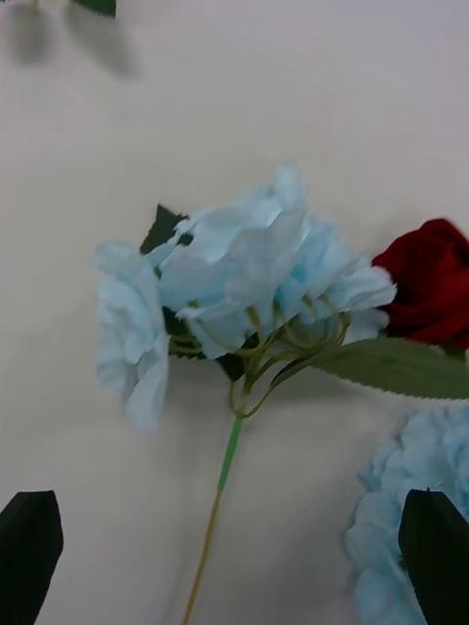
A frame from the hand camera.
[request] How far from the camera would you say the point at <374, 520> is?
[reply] Roughly 0.216 m.
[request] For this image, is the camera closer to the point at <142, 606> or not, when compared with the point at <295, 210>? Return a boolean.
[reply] False
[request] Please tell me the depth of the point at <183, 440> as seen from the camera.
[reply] It's about 0.227 m away.
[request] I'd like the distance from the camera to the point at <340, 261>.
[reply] Maybe 0.170 m.
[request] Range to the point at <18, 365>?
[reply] The depth is 0.215 m.
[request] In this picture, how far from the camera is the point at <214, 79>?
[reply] Roughly 0.261 m.
